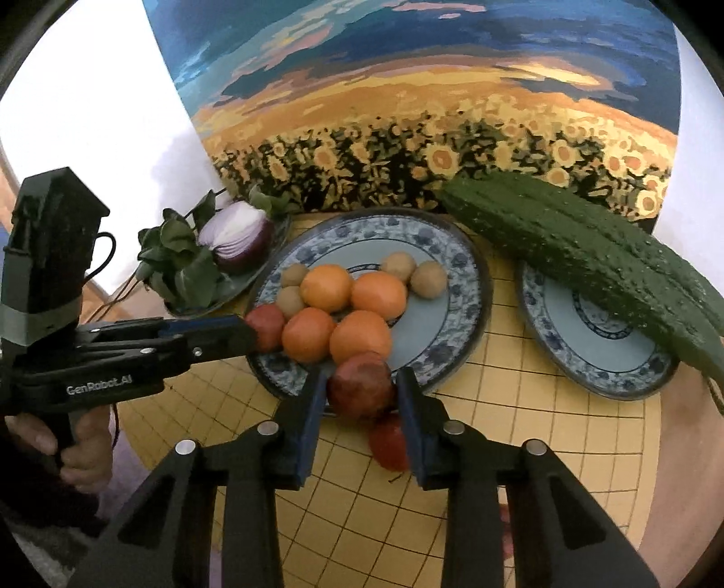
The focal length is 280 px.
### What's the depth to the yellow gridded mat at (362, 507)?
approx. 11.7cm

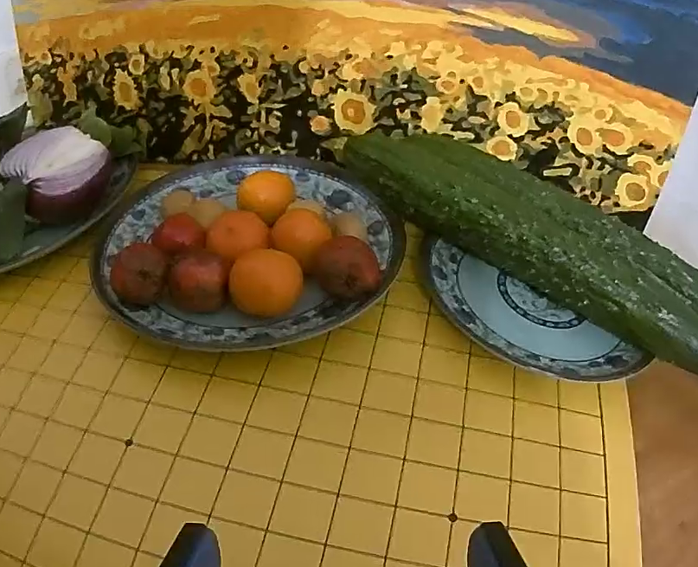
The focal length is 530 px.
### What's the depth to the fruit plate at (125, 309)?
approx. 24.9cm

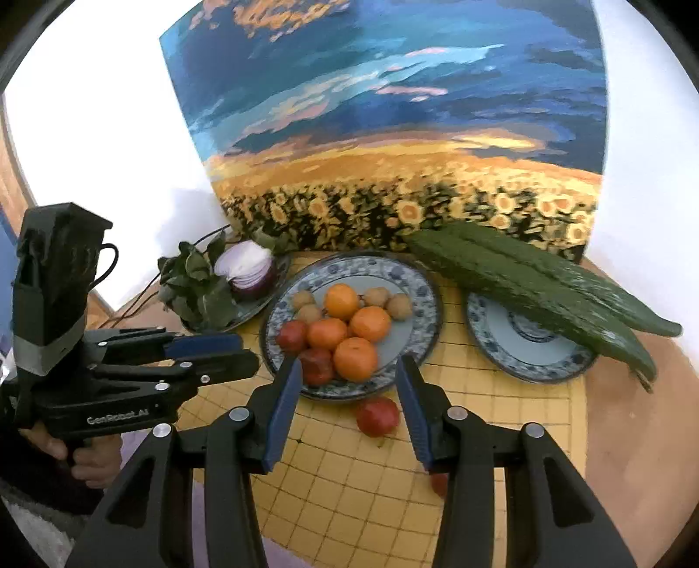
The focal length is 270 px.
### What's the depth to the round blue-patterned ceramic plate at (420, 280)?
approx. 25.7cm

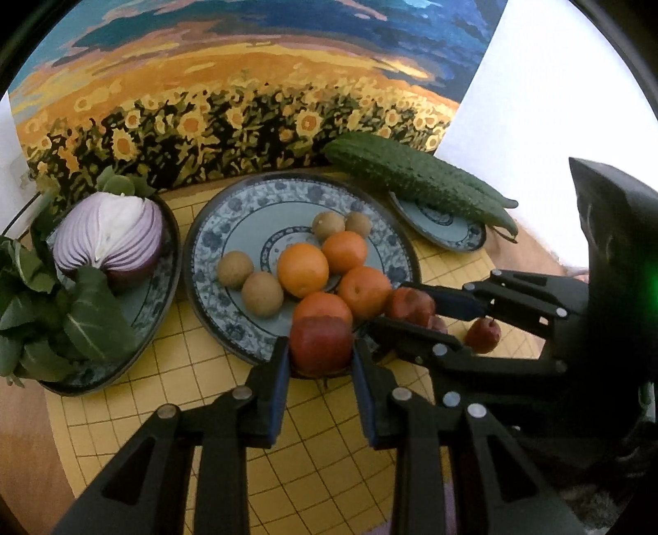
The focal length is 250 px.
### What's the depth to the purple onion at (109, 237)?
approx. 11.0cm

